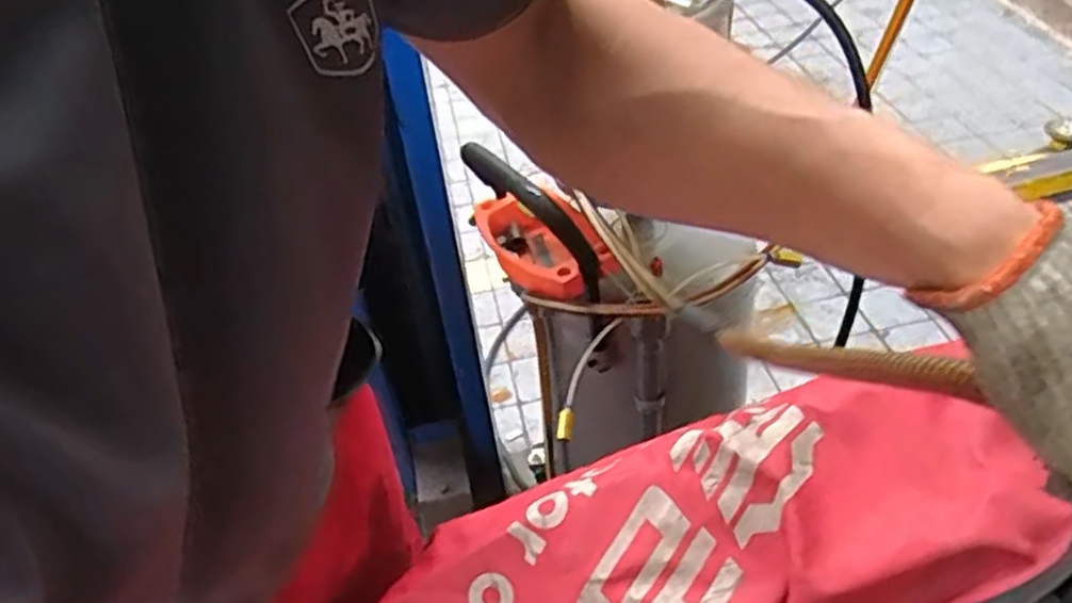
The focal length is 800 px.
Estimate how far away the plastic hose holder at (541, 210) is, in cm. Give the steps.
Edges: (463, 144), (598, 293)
Real size ≈ 28.6 cm
Size in pixels = √((598 − 463)² + (293 − 144)²) = 201 px
Depth = focal length × real size ÷ size in pixels = 800 × 28.6 ÷ 201 = 113.8 cm
